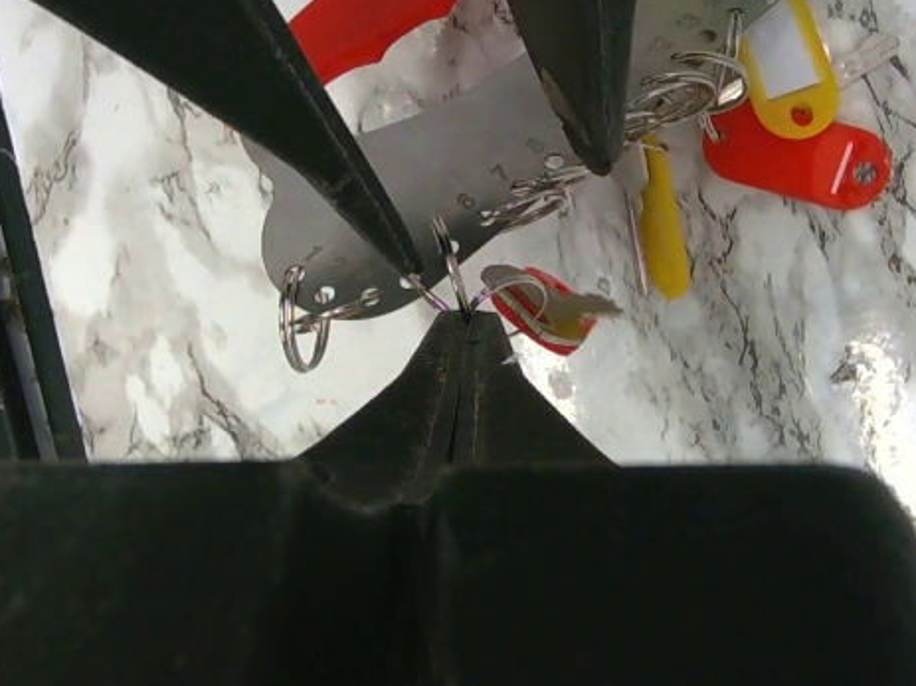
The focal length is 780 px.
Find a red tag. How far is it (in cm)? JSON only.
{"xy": [837, 167], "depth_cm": 19.7}
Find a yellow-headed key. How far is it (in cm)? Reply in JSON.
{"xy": [661, 234], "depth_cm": 21.2}
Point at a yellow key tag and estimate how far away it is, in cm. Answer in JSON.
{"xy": [784, 56], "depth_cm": 19.5}
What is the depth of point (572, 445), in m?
0.085
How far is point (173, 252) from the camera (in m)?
0.277
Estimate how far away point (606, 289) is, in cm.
23.0
